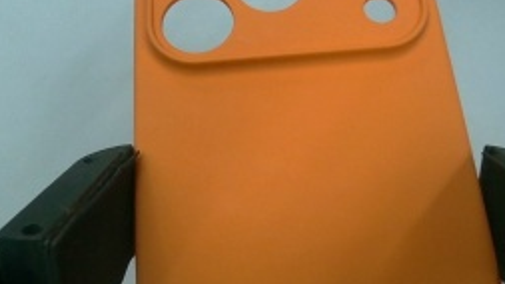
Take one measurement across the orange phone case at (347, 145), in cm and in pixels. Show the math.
Actual span ≈ 6.7 cm
Edges: (138, 145), (468, 145)
Span in pixels = 468 - 138 = 330 px
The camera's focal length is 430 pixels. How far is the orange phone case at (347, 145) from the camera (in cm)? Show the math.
Distance = focal length × actual span / span in pixels = 430 × 6.7 / 330 = 8.7 cm
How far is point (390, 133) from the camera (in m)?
0.09
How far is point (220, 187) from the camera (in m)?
0.09
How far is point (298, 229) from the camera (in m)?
0.08
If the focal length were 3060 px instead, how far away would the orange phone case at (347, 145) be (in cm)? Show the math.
Distance = focal length × actual span / span in pixels = 3060 × 6.7 / 330 = 62.1 cm
